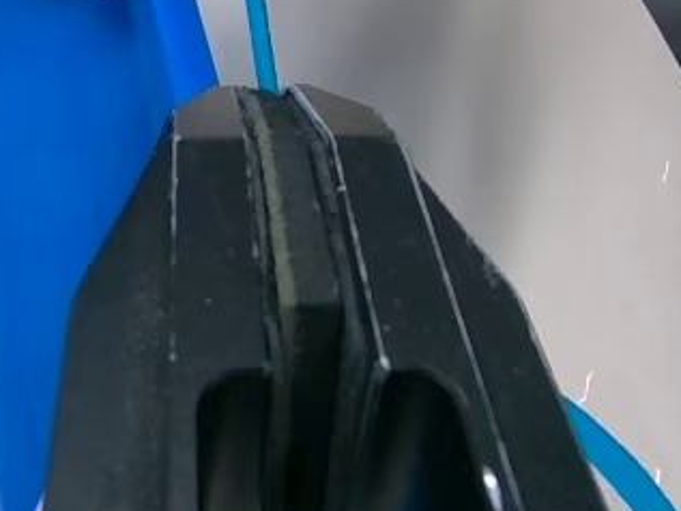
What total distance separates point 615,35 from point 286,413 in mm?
255

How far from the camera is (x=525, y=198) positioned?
260 mm

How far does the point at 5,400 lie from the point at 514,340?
177 millimetres

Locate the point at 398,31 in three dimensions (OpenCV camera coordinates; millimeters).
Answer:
(19, -75, 282)

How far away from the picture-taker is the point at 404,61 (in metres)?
0.277

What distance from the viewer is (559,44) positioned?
0.928ft

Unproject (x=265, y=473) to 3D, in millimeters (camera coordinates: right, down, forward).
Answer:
(-6, 16, 64)

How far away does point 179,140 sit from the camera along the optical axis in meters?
0.070

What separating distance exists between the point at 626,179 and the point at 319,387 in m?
0.219

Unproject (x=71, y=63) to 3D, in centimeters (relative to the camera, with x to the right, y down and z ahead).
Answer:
(-8.2, -5.8, 24.6)

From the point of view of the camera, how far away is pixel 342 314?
0.203ft

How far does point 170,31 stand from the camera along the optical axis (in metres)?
0.199

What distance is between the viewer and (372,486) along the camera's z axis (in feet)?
0.213

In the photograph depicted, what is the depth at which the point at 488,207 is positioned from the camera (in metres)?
0.259

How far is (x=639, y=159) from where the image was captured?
10.48 inches

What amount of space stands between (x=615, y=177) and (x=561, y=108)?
0.027m

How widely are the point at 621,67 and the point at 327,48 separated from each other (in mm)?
94
